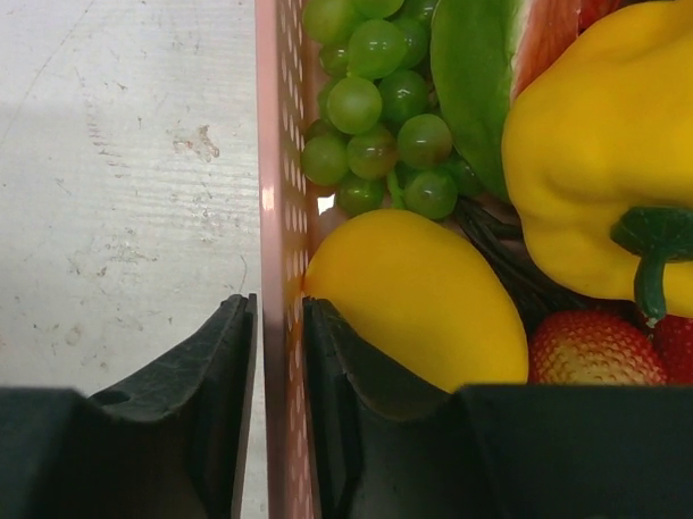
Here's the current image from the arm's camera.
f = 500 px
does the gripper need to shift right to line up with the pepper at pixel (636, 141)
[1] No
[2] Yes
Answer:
2
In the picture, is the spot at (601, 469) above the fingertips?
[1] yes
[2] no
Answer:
2
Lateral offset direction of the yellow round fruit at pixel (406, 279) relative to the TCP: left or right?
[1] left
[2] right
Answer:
2
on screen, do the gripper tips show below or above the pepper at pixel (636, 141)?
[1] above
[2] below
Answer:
2
